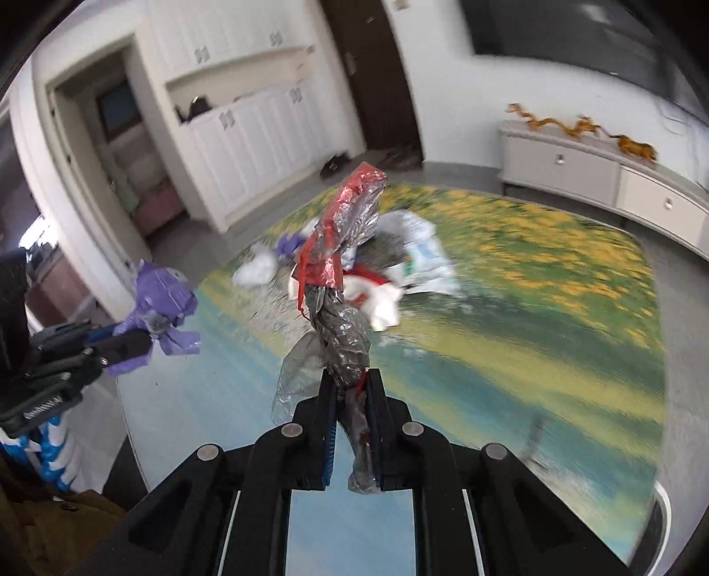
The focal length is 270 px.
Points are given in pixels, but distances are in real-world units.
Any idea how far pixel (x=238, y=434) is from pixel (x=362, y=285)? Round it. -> around 17 cm
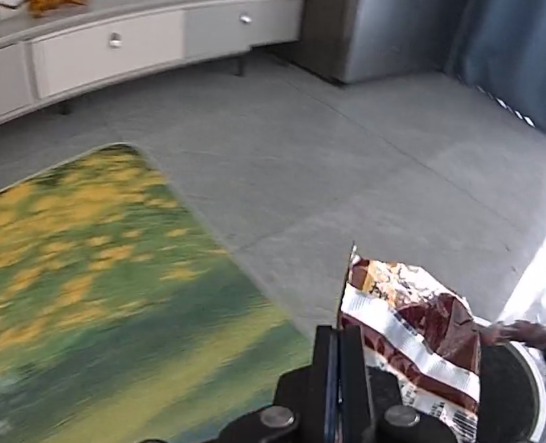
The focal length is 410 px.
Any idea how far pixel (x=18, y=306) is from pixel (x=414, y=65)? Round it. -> around 212 cm
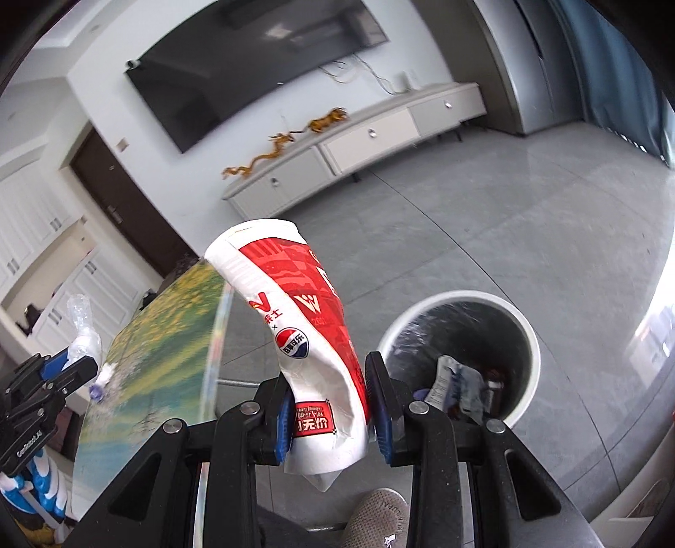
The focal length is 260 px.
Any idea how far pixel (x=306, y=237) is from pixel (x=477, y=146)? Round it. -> around 120 cm
